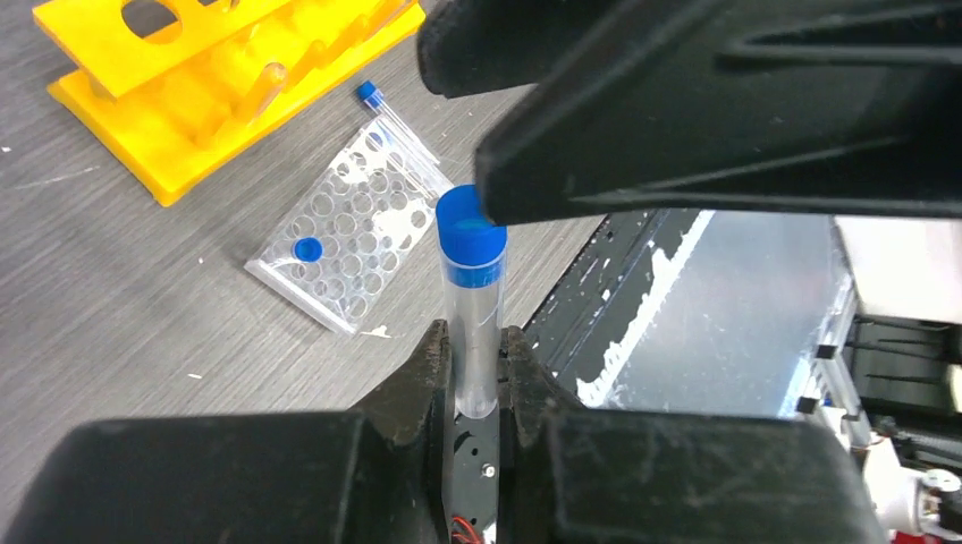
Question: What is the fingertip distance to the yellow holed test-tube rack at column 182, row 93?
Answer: 0.245 metres

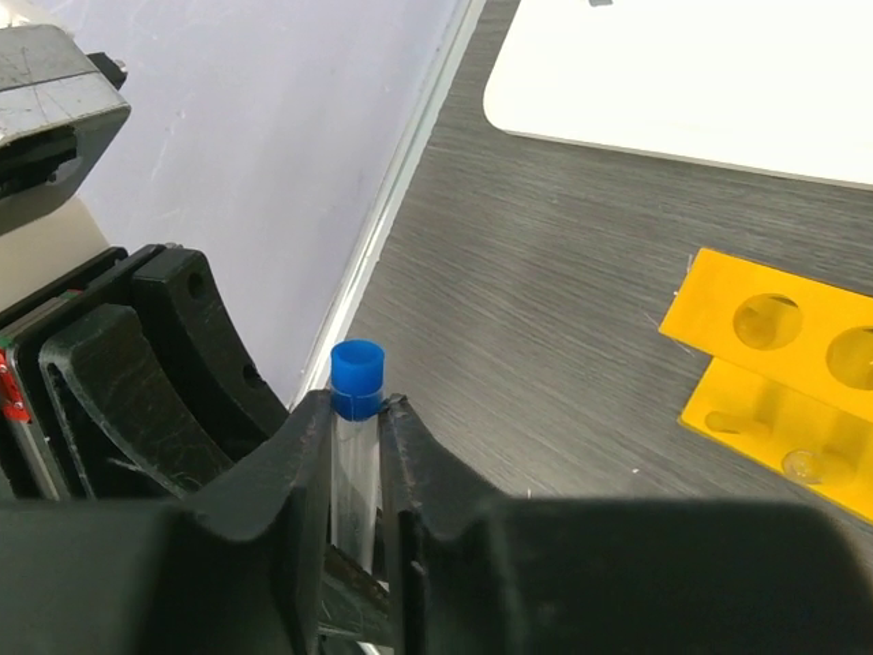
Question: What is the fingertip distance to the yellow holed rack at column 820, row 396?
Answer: 0.169 metres

